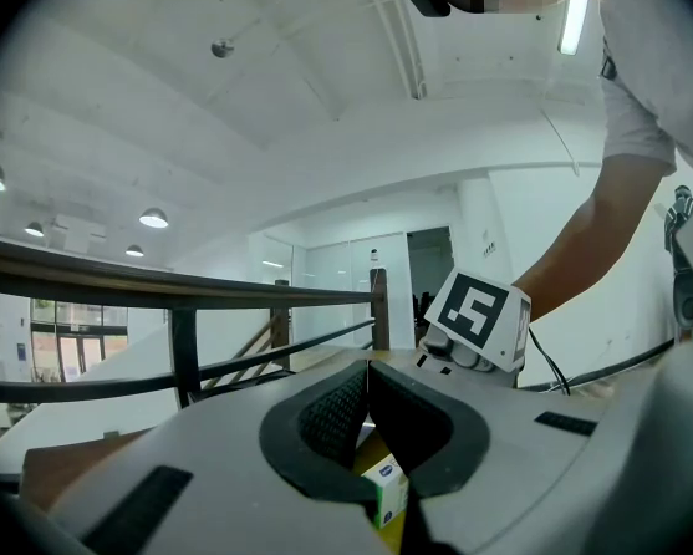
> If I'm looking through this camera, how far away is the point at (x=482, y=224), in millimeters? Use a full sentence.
The range from the camera to the point at (x=482, y=224) is 2108mm.
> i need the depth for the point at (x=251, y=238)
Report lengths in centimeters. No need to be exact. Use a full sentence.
The point at (x=251, y=238) sits 351cm from the camera.
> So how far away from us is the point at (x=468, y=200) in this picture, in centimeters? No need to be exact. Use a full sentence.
In this image, the depth of the point at (x=468, y=200) is roughly 258cm.
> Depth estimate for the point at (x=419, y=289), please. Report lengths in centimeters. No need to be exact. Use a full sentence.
Seen from the camera, the point at (x=419, y=289) lies at a depth of 426cm.
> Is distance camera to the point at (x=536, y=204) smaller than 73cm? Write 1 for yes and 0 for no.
0
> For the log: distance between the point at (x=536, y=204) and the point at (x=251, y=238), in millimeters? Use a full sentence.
The 3D distance between the point at (x=536, y=204) and the point at (x=251, y=238) comes to 4433mm.
